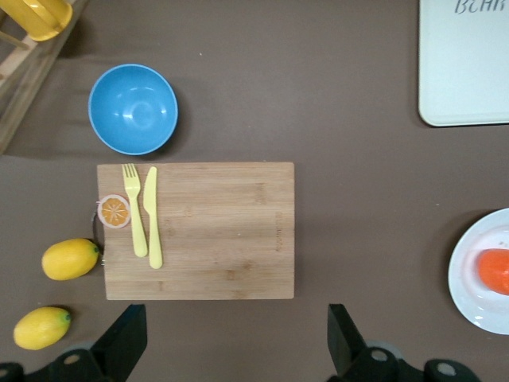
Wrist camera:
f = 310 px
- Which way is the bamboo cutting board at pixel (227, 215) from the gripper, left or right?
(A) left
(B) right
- A
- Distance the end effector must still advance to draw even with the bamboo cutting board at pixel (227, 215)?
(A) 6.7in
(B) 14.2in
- B
